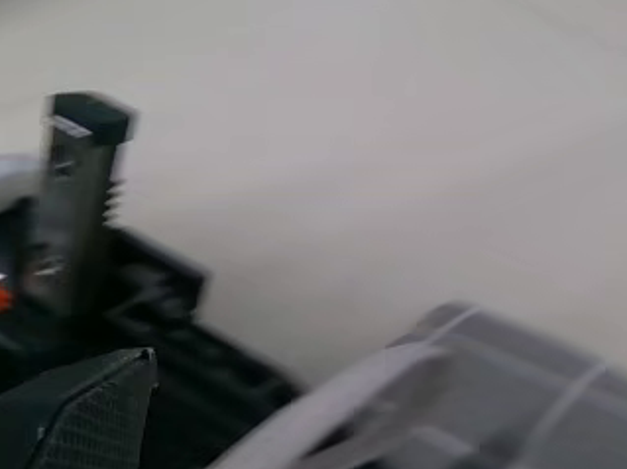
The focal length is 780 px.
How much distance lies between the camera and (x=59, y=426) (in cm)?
7.3

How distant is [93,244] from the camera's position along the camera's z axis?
14.3cm

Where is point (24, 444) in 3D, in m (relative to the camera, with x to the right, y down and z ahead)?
(-0.026, 0.019, 0.068)

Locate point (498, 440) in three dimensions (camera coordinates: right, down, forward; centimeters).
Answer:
(4.2, 4.7, 17.1)

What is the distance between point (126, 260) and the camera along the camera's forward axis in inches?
6.64

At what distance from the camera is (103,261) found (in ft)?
0.481

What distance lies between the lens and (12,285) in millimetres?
147

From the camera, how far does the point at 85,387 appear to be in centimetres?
8.1

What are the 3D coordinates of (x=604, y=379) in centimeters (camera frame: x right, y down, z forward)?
(7.2, 3.6, 18.7)

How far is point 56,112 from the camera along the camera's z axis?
0.133 m

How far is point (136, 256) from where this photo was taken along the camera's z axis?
0.553ft

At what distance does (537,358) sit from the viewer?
0.638ft
